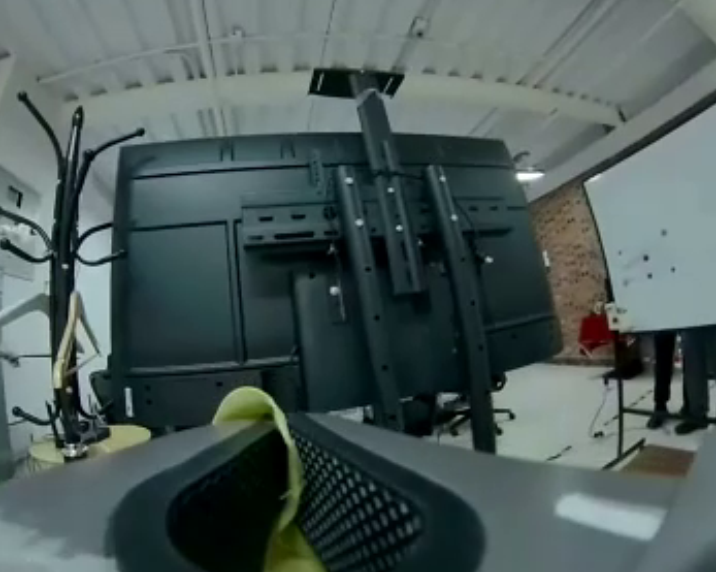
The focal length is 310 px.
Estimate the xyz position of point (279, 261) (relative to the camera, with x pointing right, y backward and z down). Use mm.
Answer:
(-170, -669, -54)

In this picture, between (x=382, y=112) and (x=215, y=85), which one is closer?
(x=382, y=112)

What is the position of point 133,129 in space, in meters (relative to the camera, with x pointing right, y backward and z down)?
(-1.819, -1.937, -1.320)

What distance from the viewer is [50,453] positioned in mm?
833

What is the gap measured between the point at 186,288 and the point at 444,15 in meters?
2.217

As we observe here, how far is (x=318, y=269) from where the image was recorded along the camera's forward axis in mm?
668

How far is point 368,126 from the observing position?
693mm

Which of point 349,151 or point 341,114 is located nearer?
point 349,151

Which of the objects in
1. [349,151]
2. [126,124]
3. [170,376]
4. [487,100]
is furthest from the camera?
[487,100]

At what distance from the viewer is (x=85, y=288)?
1.772 meters

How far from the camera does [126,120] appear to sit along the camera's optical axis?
1631 mm

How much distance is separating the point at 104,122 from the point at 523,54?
325.8 cm

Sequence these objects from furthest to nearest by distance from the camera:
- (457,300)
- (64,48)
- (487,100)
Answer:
(487,100) → (64,48) → (457,300)

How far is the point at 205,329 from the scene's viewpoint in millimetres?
596

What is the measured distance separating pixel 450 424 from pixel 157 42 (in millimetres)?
3751

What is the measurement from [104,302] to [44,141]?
134.8 cm

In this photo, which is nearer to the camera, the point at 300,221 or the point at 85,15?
the point at 300,221

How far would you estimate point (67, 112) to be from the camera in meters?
1.386

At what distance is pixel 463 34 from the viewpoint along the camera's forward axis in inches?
70.74

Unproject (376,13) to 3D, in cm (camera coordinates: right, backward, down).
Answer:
(21.3, -152.8, -162.5)

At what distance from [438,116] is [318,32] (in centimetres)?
156.7

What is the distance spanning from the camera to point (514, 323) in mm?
834

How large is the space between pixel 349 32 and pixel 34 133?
2189 mm
